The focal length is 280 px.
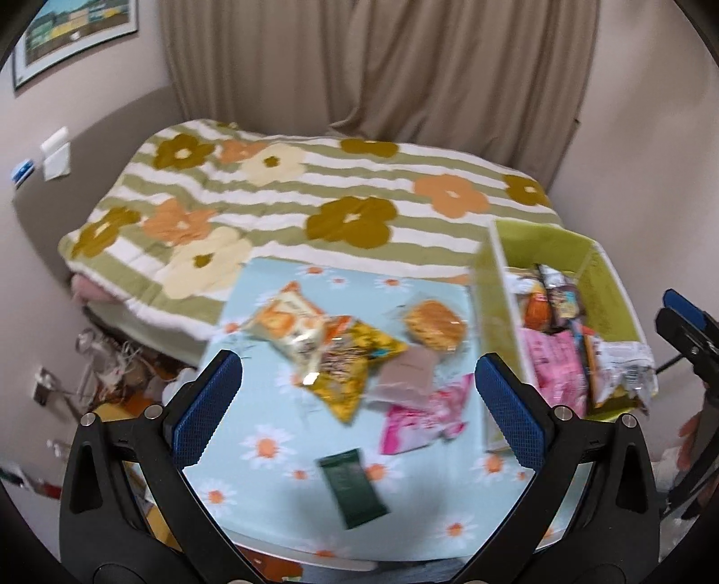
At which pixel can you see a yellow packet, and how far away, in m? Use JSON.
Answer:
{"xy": [355, 360], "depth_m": 0.364}

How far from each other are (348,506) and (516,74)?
1.722 m

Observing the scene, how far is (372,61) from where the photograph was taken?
3.394 ft

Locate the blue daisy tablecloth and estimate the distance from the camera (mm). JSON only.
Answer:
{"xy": [270, 494], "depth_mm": 260}

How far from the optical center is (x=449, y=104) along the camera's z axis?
1.193 metres

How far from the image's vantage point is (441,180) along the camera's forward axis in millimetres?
1134

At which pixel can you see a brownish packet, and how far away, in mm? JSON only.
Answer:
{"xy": [407, 371], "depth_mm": 350}

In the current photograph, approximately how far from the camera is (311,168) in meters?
1.148

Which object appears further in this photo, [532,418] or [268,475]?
[268,475]

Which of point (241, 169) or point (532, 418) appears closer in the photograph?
point (532, 418)

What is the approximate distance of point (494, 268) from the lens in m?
0.367

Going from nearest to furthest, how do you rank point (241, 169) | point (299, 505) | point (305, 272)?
point (299, 505) → point (305, 272) → point (241, 169)

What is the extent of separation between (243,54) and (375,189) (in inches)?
44.64

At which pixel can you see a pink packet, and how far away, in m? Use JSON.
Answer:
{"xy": [423, 416], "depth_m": 0.314}

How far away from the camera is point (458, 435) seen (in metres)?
0.329

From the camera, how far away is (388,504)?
0.860 ft

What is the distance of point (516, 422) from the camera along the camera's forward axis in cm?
7.1

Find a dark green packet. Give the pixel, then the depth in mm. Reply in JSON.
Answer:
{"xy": [353, 488], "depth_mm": 278}

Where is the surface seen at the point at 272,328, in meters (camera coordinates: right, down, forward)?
(-0.123, 0.076, 0.371)

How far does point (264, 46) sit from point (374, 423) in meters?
1.670

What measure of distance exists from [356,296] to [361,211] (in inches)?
21.44

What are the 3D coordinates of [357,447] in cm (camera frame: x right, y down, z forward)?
(-0.2, 23.2, 31.9)

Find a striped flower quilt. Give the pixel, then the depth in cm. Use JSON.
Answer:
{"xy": [315, 198], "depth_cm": 100.9}
